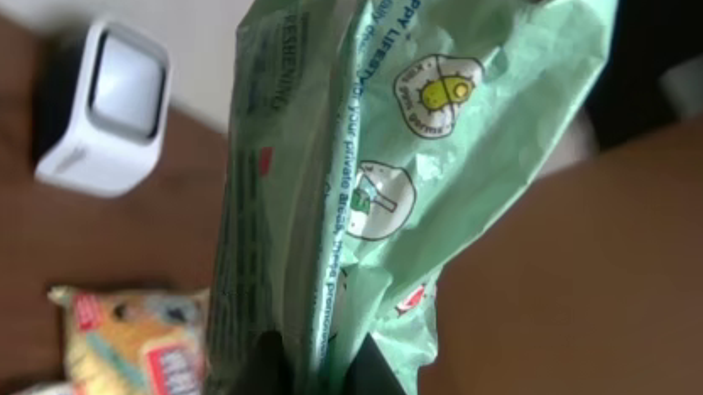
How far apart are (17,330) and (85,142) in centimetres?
14.0

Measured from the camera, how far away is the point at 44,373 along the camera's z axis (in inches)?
14.42

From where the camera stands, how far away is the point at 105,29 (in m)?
0.416

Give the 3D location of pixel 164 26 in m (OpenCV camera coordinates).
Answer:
(-0.178, -0.163, 0.502)

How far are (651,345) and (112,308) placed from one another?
0.818 meters

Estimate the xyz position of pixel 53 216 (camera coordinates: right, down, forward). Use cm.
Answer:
(-23.5, 1.6, 41.5)

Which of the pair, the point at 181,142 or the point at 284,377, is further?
the point at 181,142

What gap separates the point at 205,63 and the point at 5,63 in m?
0.193

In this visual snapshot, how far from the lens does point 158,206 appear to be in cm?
52.5

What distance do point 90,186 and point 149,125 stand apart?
0.072 metres

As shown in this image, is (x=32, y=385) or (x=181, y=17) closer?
(x=32, y=385)

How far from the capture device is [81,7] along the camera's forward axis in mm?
456

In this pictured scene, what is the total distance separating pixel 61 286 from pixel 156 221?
126 millimetres

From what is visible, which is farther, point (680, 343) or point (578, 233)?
point (578, 233)

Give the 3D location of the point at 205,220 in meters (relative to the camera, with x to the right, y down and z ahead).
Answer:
(-0.158, 0.024, 0.582)

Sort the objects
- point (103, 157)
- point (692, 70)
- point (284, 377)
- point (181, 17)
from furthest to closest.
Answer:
point (692, 70) > point (181, 17) > point (103, 157) > point (284, 377)

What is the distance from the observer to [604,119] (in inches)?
36.63

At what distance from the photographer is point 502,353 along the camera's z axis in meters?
1.005

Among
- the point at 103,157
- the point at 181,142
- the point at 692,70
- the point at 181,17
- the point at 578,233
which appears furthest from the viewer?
the point at 578,233

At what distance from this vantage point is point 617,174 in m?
0.969

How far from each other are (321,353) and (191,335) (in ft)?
1.193

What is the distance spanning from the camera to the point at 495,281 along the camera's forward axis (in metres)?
1.043

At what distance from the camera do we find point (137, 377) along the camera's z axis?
36.9 centimetres
